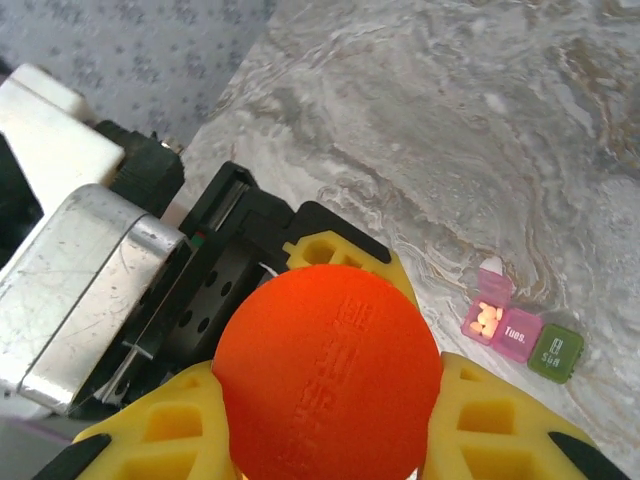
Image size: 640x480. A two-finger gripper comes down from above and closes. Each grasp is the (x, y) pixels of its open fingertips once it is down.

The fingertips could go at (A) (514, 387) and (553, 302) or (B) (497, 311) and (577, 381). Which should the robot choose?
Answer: A

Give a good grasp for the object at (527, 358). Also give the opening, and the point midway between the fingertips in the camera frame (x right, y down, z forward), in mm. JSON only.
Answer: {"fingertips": [[500, 368], [532, 303]], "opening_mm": 62, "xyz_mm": [167, 81, 332]}

